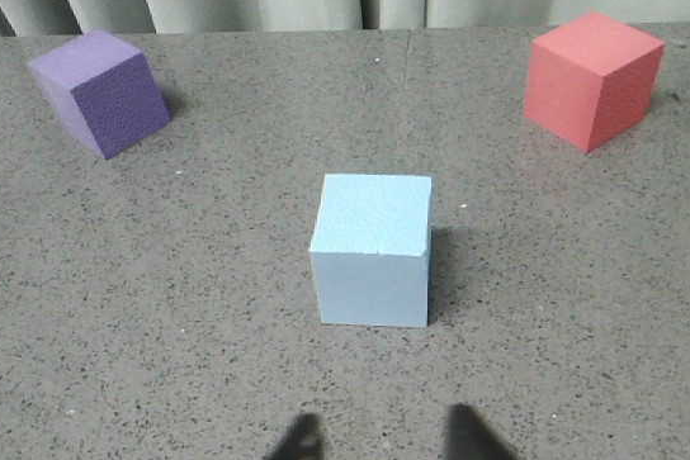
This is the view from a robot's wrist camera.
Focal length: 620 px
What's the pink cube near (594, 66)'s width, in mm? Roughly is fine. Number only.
88

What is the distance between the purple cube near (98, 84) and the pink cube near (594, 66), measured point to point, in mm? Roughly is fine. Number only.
329

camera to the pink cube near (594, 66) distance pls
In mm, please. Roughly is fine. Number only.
395

